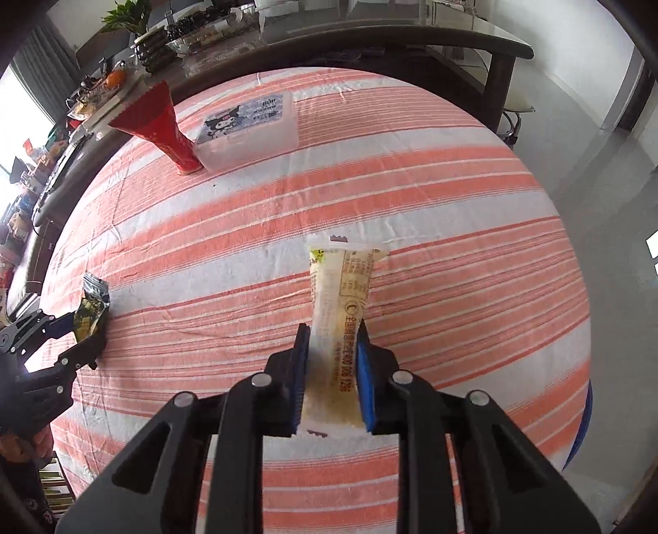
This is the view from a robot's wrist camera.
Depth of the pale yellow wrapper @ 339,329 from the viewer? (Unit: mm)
Close to 110 mm.
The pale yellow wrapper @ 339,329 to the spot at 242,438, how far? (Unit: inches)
Close to 2.6 in.
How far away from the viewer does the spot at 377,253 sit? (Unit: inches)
It's 4.9 in away.
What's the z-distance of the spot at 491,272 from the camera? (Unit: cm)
Approximately 13.3 cm.
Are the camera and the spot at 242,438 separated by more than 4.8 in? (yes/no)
no
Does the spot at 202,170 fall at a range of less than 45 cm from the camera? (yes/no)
yes
